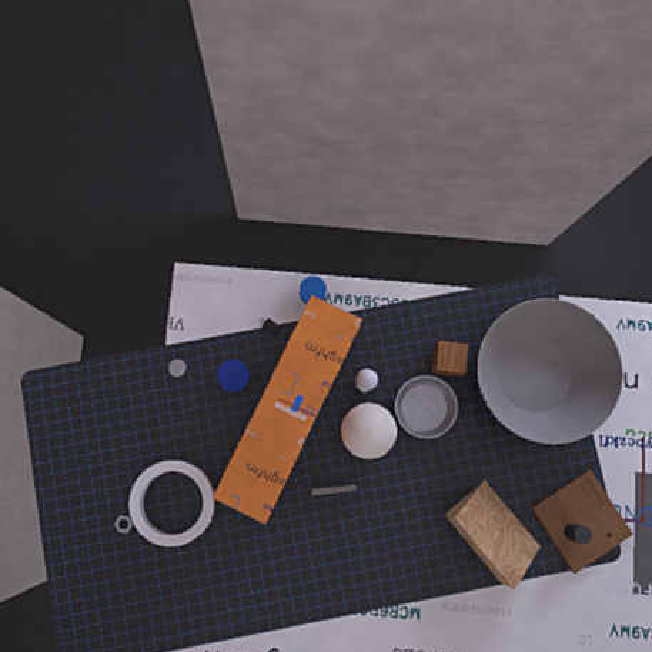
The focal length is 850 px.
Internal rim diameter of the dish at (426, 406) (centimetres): 7.3 cm
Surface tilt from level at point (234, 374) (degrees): 0 degrees
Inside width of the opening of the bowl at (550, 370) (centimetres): 17.0 cm
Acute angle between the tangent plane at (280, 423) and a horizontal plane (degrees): 0 degrees
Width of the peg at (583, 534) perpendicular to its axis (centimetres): 2.1 cm
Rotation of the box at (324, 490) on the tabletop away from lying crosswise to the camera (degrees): 6 degrees
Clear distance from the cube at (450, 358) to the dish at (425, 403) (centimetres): 0.7 cm
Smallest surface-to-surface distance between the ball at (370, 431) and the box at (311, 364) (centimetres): 3.1 cm
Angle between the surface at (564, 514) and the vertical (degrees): 90 degrees
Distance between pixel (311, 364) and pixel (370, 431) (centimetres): 10.9 cm
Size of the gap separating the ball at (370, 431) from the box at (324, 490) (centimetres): 3.3 cm
